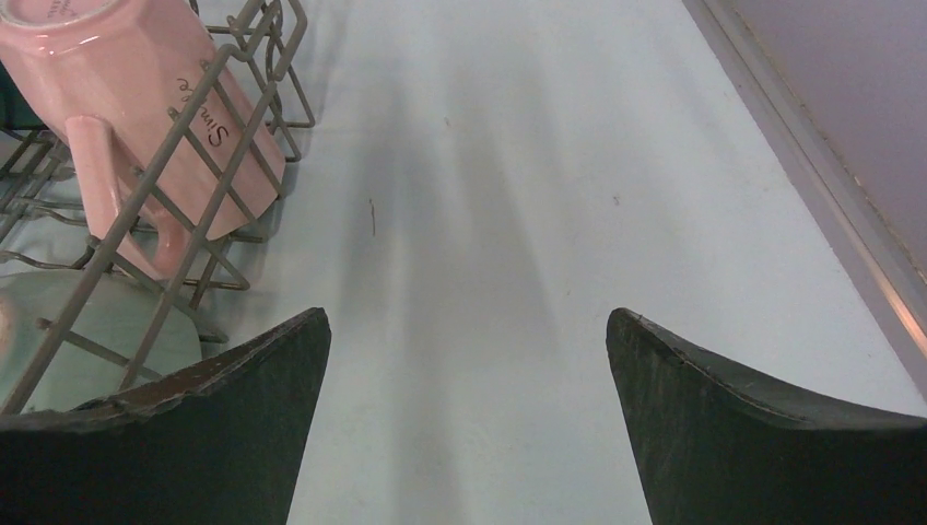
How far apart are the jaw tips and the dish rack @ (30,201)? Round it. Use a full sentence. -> The dish rack @ (30,201) sits 30 cm from the gripper's fingertips.
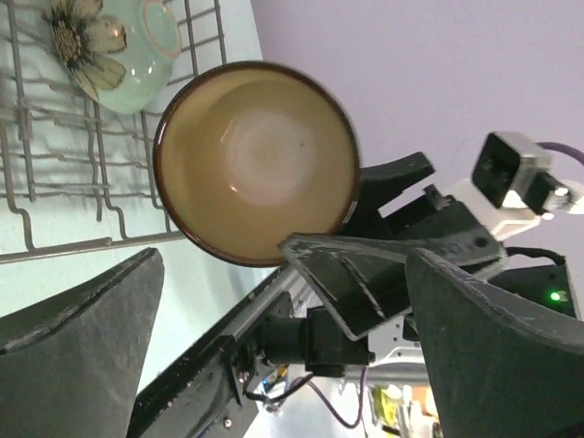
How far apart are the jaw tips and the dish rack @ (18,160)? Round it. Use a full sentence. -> The dish rack @ (18,160) sits 25 cm from the gripper's fingertips.
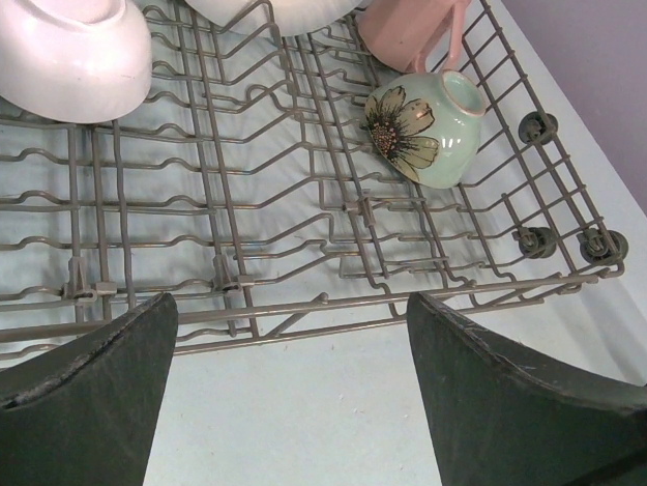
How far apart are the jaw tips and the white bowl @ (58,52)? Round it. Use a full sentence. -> The white bowl @ (58,52) sits 21 cm from the gripper's fingertips.
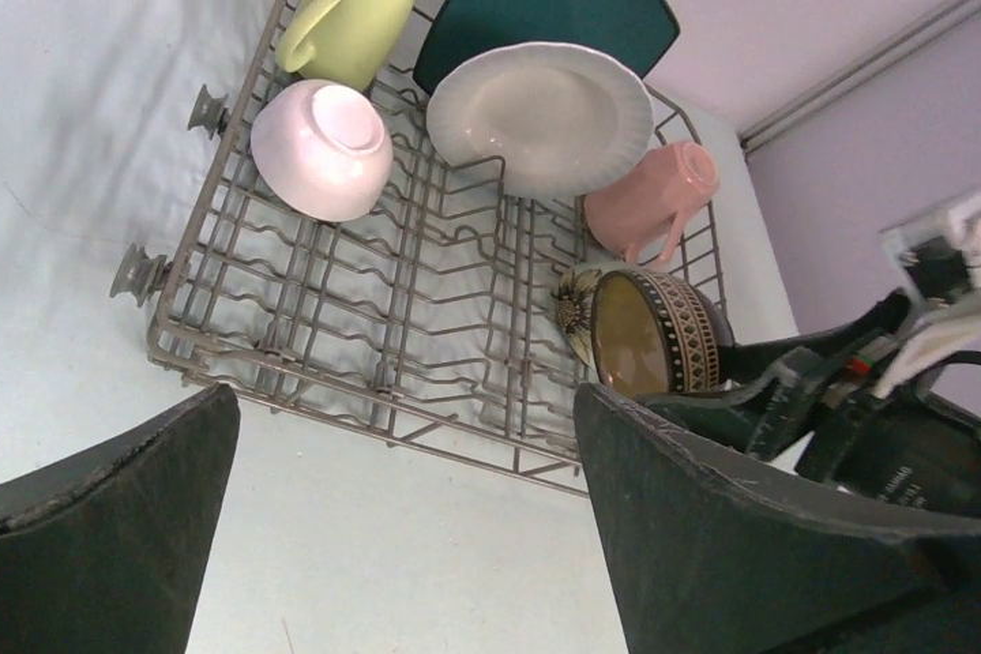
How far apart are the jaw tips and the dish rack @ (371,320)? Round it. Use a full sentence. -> The dish rack @ (371,320) sits 30 cm from the gripper's fingertips.
